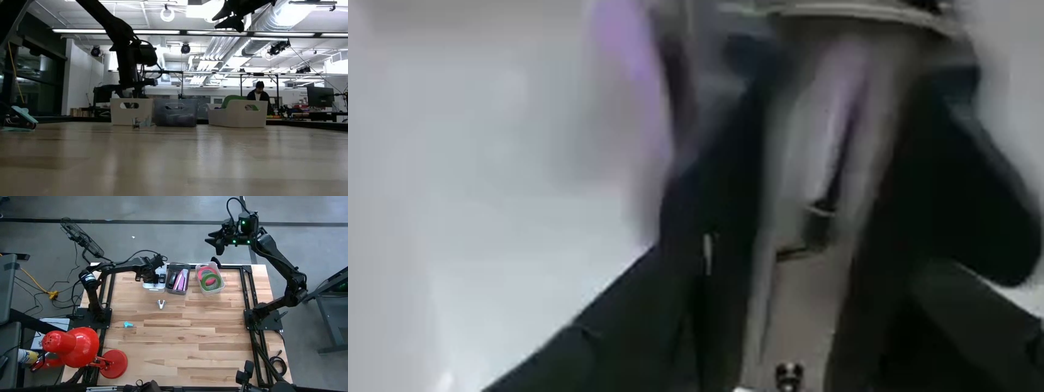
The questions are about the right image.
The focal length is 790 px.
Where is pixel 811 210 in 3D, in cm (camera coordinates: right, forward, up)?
(1.1, 7.6, -0.1)

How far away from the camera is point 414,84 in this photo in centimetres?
13.9

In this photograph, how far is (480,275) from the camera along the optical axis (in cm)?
15.1

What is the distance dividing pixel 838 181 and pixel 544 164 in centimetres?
8.4

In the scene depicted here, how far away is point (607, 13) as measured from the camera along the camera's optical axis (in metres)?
0.139

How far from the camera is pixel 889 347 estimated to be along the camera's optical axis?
3.37 inches

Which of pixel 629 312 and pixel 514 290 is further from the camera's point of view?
pixel 514 290

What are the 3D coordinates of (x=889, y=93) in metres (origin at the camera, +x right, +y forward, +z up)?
(0.017, 0.070, 0.009)

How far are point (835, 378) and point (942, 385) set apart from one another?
18mm

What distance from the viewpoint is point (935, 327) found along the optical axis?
75 millimetres

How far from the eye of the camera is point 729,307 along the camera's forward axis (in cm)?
8.2

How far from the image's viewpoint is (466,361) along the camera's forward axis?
155 mm

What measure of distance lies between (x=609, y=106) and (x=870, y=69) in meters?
0.082

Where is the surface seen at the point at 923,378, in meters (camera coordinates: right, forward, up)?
(0.022, 0.077, -0.018)

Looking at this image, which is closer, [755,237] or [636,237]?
[755,237]

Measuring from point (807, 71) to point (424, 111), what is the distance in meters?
0.092

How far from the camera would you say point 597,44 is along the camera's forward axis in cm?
14.2

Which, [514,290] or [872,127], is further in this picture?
[514,290]

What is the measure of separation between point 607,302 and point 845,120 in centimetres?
3.0

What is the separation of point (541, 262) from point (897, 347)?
0.085 m

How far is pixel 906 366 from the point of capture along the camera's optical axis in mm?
82
